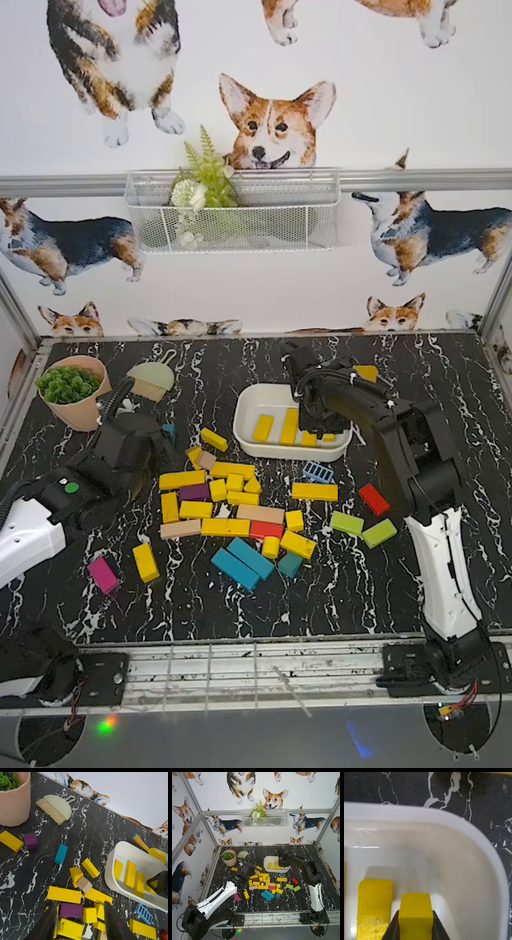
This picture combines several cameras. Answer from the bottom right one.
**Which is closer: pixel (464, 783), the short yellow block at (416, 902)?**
the short yellow block at (416, 902)

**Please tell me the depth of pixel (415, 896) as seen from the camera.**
3.5 in

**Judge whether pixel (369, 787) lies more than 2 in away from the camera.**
yes

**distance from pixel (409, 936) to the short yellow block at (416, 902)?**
0.9 in

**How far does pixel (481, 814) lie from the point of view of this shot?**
5.0 in

